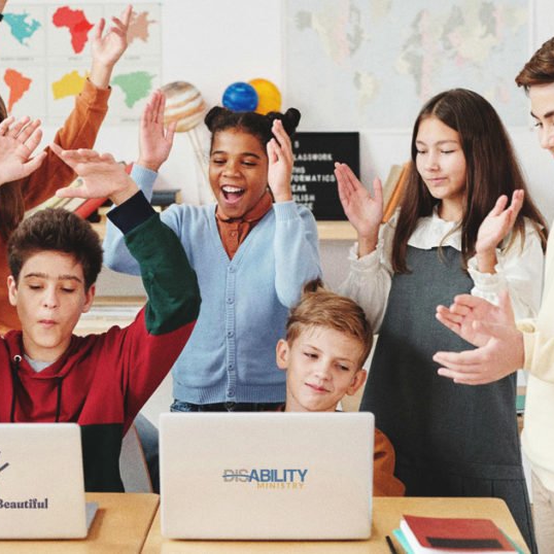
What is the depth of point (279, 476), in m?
1.511
